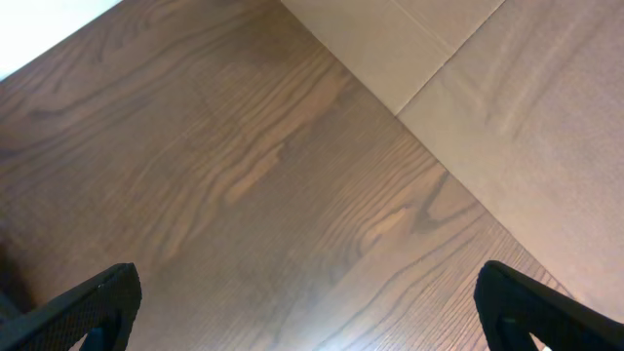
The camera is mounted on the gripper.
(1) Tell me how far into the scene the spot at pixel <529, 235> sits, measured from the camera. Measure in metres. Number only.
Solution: 0.434
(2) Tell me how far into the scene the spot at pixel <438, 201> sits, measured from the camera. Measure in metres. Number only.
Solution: 0.471
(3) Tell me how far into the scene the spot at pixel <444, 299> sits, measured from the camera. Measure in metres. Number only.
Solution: 0.445
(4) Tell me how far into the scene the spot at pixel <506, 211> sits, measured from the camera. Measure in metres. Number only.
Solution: 0.438
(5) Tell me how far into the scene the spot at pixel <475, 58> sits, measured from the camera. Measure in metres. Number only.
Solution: 0.309
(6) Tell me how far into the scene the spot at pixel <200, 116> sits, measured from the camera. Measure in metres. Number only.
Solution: 0.466
